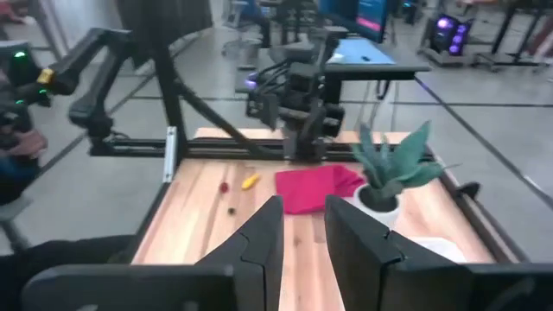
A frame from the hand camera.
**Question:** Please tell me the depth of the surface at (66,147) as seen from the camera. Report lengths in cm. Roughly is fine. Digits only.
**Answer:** 239

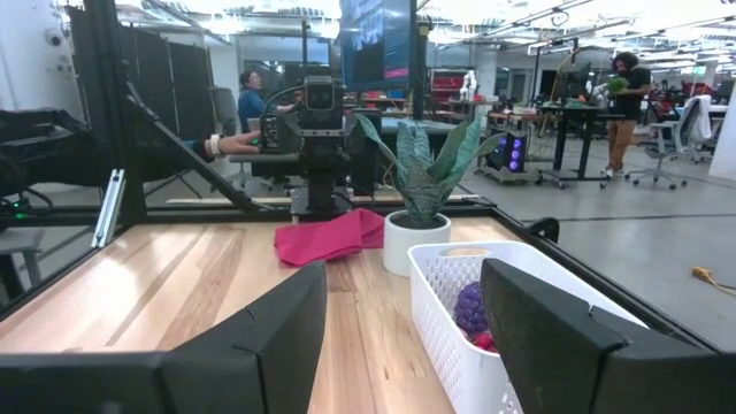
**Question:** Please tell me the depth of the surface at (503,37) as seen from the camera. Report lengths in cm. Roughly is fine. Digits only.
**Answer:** 501

